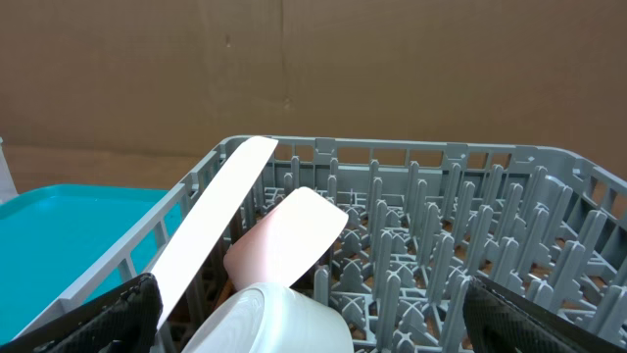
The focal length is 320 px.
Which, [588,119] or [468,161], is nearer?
[468,161]

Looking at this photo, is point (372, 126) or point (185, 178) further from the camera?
point (372, 126)

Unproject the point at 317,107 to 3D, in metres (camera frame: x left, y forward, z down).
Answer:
(-0.013, 0.580, -0.124)

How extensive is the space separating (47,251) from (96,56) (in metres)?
0.405

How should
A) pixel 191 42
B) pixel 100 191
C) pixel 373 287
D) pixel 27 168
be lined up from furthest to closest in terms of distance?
pixel 27 168 > pixel 191 42 > pixel 100 191 > pixel 373 287

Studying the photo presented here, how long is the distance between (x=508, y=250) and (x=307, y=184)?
277mm

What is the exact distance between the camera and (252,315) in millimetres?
171

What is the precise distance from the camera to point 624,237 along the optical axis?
0.339m

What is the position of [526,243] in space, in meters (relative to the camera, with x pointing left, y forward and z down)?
(-0.224, 0.326, 0.071)

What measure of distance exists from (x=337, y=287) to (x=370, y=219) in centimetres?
10.6

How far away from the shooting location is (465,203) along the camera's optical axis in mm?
370

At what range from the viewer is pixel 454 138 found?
0.563 metres

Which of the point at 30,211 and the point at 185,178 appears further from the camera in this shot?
the point at 30,211

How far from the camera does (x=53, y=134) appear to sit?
28.55 inches

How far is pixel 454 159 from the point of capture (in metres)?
0.448

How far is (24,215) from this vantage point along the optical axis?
1.537 ft

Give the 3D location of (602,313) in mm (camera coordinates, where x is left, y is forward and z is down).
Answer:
(-210, 227, 99)

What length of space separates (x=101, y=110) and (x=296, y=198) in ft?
2.025

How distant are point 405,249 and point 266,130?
0.362 metres

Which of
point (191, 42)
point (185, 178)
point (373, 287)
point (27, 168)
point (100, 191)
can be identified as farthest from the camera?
point (27, 168)

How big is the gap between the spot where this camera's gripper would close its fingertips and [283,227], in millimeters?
146

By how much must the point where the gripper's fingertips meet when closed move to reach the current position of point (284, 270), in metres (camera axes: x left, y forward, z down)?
(0.018, 0.130, 0.032)

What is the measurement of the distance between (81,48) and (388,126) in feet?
2.007

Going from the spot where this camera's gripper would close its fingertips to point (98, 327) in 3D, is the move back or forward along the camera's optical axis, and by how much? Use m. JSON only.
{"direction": "back", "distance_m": 0.026}

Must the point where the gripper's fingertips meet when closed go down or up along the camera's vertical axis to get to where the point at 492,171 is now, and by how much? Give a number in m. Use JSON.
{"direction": "up", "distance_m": 0.040}

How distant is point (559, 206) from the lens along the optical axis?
0.355 m

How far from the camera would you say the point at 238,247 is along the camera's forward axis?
0.246m
